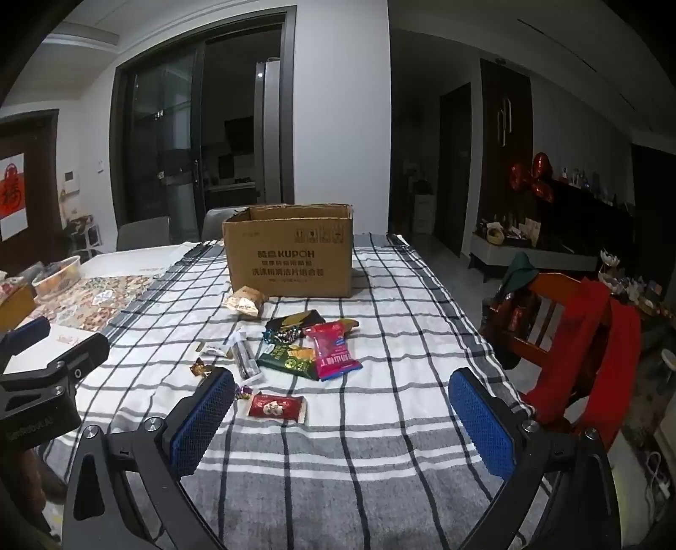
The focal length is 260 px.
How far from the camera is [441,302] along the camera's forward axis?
1.538 feet

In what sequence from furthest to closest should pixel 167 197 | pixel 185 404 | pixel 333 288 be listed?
pixel 167 197 → pixel 333 288 → pixel 185 404

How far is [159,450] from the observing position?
0.162ft

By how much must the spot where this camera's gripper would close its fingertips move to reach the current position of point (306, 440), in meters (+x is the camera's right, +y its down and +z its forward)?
(-0.036, 0.109, 0.095)

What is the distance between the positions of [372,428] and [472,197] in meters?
2.796

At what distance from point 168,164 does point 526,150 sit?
130.04 inches

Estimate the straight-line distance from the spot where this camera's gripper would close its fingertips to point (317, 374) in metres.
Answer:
0.194

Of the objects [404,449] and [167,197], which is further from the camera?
[167,197]

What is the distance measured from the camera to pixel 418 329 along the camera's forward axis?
395mm

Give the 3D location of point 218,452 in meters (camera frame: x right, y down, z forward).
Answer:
(-0.124, 0.160, 0.203)

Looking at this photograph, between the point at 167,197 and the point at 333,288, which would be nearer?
the point at 333,288

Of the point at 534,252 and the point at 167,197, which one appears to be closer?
the point at 167,197

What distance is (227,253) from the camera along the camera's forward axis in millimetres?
448

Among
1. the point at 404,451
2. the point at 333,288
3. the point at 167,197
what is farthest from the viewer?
the point at 167,197

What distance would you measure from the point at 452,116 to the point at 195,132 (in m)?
2.916

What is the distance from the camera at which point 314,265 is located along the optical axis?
1.487 feet

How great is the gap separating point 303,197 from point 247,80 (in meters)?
2.930

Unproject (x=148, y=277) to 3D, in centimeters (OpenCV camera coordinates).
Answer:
(-55.2, -3.9, 59.2)

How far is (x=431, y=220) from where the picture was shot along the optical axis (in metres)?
3.535

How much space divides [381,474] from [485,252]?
2.444m

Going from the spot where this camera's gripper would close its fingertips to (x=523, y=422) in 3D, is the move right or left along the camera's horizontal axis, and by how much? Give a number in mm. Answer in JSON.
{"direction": "right", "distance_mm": 58}

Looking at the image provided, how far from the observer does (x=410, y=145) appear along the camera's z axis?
10.760 ft

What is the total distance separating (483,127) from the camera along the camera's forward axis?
1.920 meters

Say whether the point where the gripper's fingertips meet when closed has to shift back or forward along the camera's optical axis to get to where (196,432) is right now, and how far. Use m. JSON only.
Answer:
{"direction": "back", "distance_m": 0.063}

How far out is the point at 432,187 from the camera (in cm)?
344.7

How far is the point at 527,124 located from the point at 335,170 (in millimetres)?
2252

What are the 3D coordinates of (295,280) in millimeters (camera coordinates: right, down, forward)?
(-84, -21, 470)
